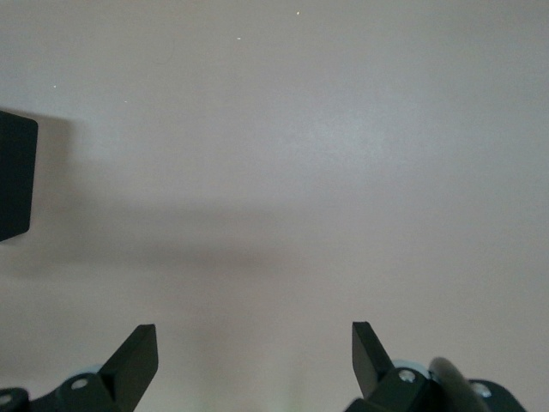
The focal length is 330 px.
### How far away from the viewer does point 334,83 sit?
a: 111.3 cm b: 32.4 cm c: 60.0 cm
c

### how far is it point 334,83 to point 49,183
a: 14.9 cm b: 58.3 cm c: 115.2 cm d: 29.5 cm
b

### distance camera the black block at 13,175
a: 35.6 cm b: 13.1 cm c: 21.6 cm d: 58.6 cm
d

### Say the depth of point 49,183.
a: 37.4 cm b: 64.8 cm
b

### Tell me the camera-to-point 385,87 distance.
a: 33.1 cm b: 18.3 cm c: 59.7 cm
c

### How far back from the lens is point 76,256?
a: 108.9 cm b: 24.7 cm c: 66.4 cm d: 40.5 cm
c

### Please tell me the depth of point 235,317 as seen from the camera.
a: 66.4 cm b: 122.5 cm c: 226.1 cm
a

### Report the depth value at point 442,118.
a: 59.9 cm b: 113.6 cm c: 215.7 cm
a

